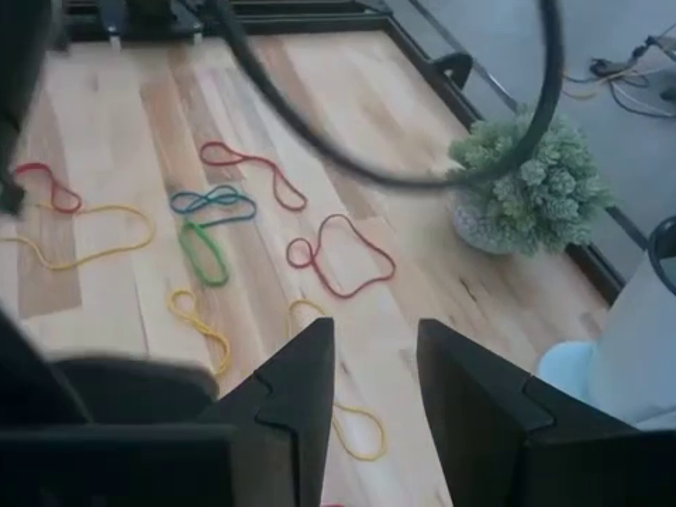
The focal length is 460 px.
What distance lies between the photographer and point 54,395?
3.50 inches

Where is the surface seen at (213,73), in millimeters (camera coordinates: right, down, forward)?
(-164, -236, 601)

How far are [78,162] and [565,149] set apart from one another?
1.541 feet

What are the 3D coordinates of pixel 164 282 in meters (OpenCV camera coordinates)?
(-0.154, 0.026, 0.402)

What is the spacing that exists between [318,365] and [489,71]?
2.69 meters

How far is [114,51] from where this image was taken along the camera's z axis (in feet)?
1.94

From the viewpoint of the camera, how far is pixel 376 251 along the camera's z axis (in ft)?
1.54

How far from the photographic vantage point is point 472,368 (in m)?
0.08

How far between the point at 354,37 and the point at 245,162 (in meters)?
0.35

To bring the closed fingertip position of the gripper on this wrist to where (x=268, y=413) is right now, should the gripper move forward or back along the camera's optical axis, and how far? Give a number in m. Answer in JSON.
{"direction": "back", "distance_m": 0.047}

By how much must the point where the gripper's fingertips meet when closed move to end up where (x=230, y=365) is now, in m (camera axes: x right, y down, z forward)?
(-0.097, 0.071, 0.259)

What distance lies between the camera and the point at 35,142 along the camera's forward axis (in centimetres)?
47.2

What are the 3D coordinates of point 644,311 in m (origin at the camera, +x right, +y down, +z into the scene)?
(0.192, 0.037, 0.286)

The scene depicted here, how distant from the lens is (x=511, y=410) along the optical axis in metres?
0.06

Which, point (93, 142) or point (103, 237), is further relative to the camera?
point (93, 142)

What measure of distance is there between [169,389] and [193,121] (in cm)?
49.3

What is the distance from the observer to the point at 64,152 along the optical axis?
1.548ft

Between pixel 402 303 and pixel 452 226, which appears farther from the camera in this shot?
pixel 452 226

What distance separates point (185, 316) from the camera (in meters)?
0.39

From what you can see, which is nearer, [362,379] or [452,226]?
[362,379]

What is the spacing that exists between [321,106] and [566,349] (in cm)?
40.7

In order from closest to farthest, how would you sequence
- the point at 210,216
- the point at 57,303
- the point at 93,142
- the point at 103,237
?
the point at 57,303 → the point at 103,237 → the point at 210,216 → the point at 93,142

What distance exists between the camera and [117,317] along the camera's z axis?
1.228ft

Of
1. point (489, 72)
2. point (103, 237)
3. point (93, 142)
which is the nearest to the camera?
point (103, 237)

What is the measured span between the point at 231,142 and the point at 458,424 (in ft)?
1.62

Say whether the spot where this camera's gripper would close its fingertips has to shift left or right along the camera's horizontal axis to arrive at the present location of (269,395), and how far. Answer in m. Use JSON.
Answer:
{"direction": "left", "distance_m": 0.020}

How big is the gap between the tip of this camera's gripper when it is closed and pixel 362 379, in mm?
285
